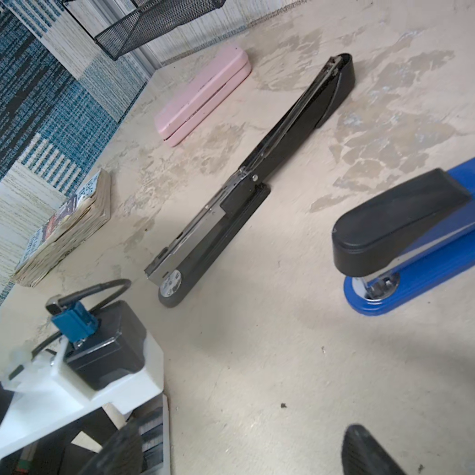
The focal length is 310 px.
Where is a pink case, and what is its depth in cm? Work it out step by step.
Location: (198, 98)
Endpoints: (160, 135), (245, 52)
Size in pixels = √((245 − 160)² + (135 − 52)²) = 119 px
Actual size ≈ 16.0 cm
Distance from the camera = focal length × actual size ÷ size in pixels = 310 × 16.0 ÷ 119 = 41.7 cm
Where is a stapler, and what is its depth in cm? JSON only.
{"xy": [434, 225], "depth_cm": 15.1}
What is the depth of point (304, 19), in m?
0.434
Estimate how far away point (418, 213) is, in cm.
14.9
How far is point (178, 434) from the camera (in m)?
0.240
